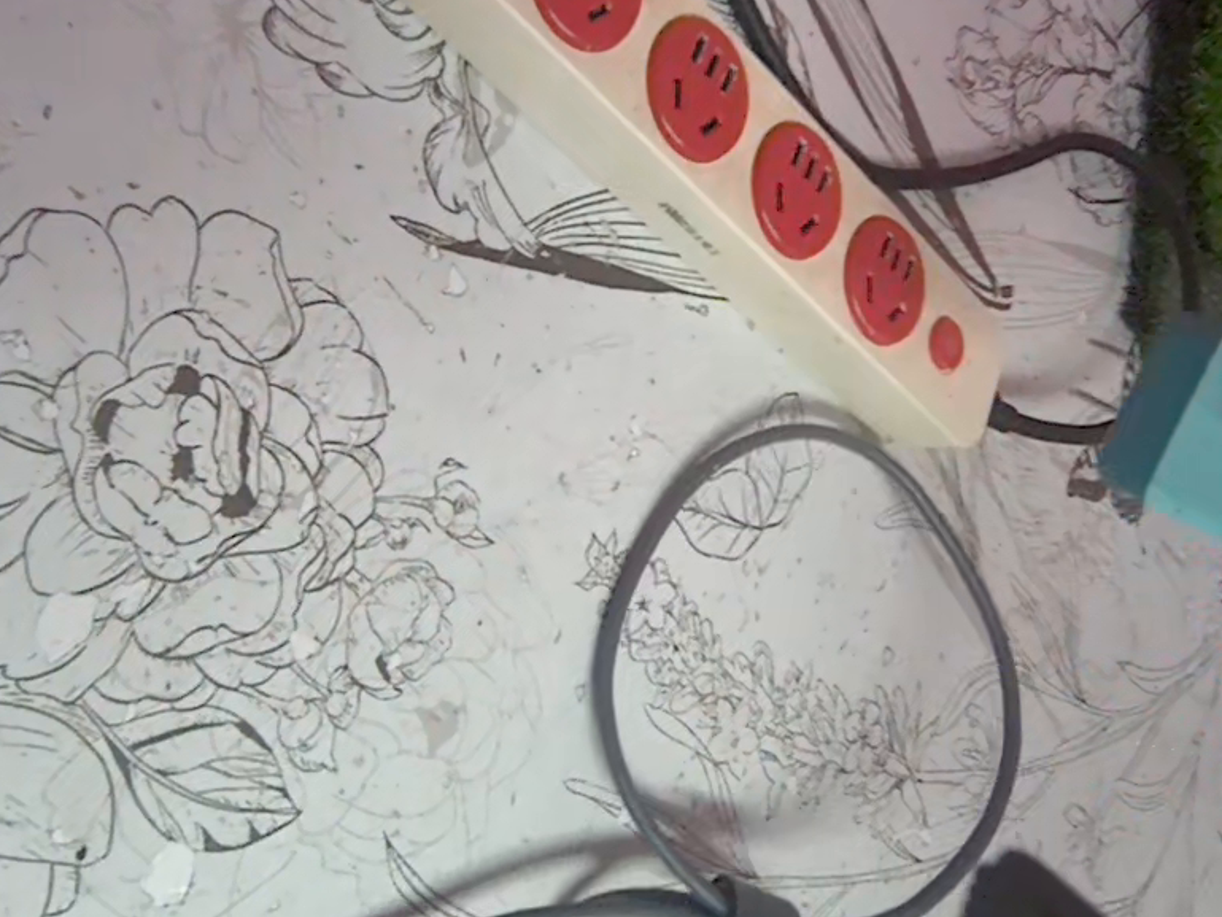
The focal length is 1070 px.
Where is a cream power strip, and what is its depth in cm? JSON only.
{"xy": [564, 8], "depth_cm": 26.5}
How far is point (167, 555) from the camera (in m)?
0.235
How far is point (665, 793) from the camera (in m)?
0.309
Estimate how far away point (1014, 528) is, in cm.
41.1
